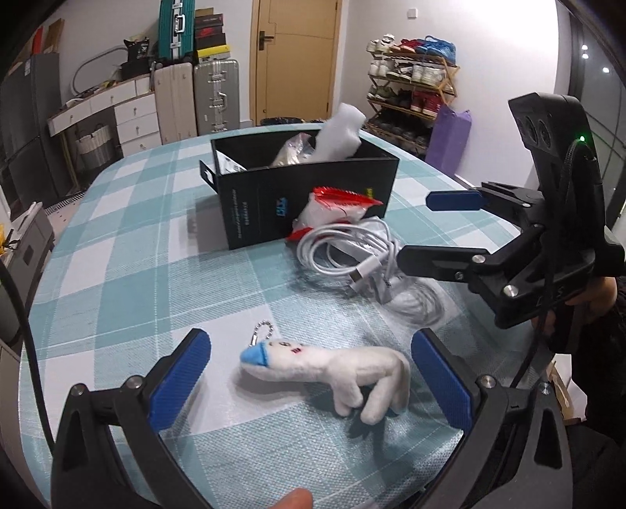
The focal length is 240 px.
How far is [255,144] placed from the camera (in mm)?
260

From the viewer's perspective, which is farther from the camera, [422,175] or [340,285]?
[422,175]

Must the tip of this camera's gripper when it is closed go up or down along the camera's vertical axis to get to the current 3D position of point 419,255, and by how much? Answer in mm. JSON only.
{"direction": "up", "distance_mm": 38}

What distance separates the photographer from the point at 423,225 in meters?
0.27

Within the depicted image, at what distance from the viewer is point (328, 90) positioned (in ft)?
7.15

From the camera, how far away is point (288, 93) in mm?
2041

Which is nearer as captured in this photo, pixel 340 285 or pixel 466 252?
pixel 466 252

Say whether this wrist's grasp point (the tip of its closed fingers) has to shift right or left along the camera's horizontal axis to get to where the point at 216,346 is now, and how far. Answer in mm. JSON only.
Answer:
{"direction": "left", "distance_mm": 64}

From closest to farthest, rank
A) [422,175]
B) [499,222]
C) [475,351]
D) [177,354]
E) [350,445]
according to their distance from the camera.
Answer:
[177,354]
[350,445]
[475,351]
[499,222]
[422,175]

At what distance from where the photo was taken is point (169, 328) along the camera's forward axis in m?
0.15

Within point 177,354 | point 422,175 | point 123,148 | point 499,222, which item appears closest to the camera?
point 177,354

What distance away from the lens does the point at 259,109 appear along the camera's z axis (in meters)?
2.05

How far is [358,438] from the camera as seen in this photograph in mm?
108

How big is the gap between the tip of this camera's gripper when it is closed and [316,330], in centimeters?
3.3

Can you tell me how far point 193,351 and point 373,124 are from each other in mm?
2019

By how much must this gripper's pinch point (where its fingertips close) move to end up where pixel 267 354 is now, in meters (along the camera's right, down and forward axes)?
(-0.022, 0.013, -0.017)

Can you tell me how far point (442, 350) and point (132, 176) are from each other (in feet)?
1.65

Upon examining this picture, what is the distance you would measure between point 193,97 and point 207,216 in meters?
1.78

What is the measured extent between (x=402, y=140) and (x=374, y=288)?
5.478 ft

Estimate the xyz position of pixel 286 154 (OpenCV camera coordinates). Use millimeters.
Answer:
(-26, -109, 230)

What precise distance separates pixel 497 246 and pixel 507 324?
24.0cm

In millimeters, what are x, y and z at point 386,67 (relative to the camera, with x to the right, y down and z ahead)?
(527, -1363, 1234)

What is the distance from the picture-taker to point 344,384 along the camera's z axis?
4.32 inches

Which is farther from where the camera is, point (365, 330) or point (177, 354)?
point (365, 330)

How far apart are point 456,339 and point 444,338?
1.2cm

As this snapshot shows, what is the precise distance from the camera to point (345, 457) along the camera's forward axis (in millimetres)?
99

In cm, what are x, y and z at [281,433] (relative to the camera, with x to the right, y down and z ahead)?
(-1.7, 9.7, 10.8)
